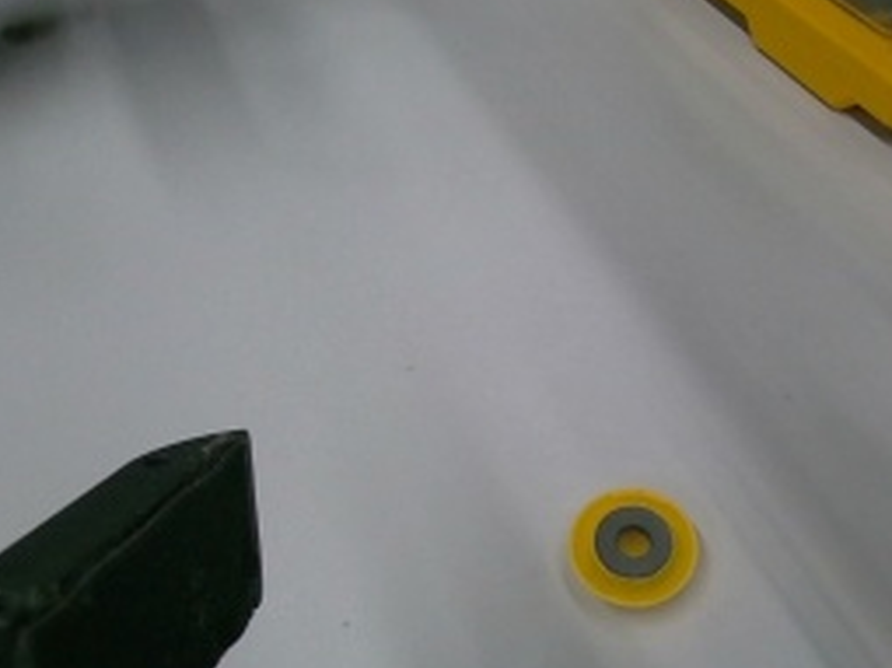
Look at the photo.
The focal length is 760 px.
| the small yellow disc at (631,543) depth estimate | 18cm. |
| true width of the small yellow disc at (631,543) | 3cm. |
